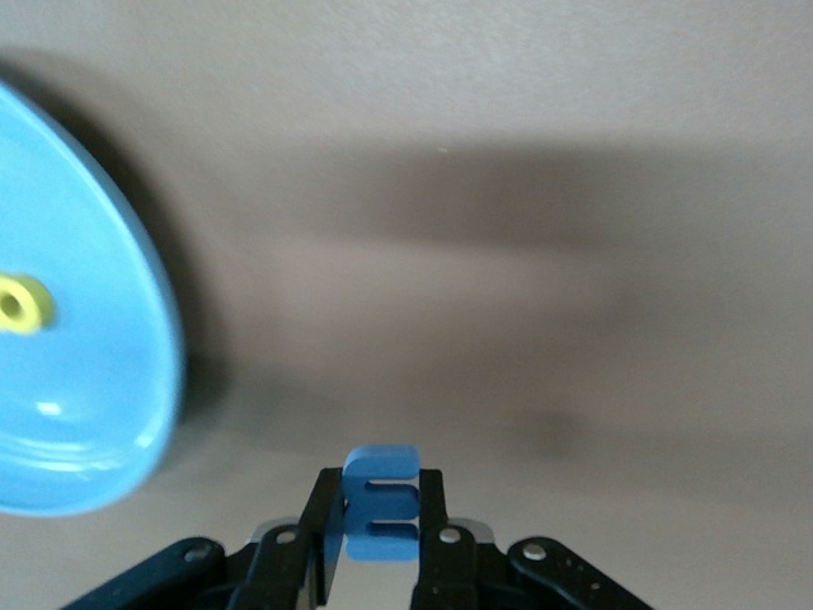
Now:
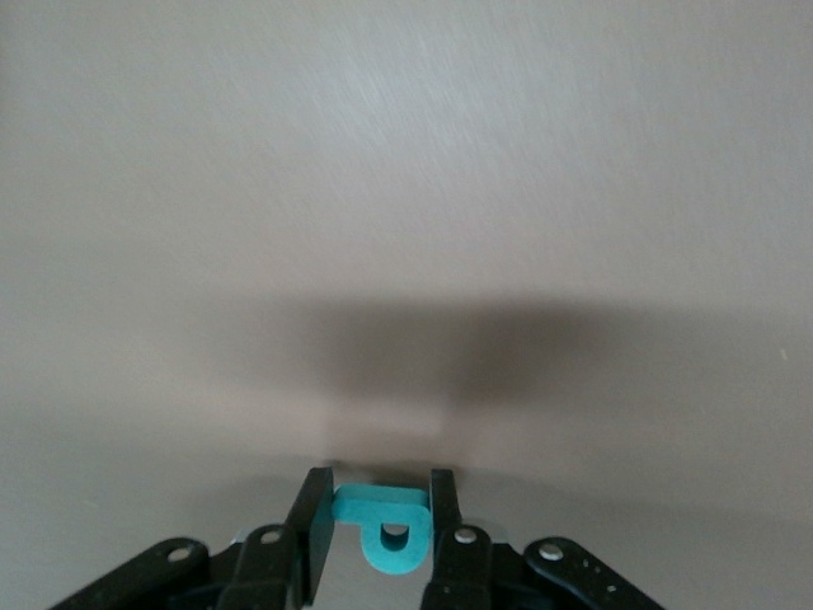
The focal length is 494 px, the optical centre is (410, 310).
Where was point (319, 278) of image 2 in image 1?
[537, 503]
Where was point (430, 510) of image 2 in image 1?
on the gripper
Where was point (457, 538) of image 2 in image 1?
on the gripper
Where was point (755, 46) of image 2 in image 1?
out of view
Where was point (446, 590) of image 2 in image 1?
on the gripper
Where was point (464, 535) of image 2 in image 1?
on the gripper
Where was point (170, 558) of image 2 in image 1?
on the gripper
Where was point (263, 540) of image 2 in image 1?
on the gripper
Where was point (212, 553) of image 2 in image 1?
on the gripper
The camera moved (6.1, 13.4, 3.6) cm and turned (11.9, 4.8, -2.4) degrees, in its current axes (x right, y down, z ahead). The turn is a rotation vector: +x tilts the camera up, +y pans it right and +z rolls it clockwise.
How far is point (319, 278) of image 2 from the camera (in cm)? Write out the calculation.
Match in image 1: (537, 503)
Lens distortion: small
Corrected for the turn = (537, 503) rotated by (-11.9, -4.8, 2.4) degrees = (494, 634)
Disparity in y = 634 - 278 = 356 px
Pixels from centre = 634 - 310 = 324 px
Depth = (focal length * move down - pixels from centre * move ahead) / disparity = (494 * 13.4 - 324 * 3.6) / 356 = (6619.6 - 1166.4) / 356 = 5453.2 / 356 = 15.3 cm
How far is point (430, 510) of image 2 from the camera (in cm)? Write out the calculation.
Match in image 1: it moves with the camera, so can't triangulate
Estimated depth: about 14.3 cm
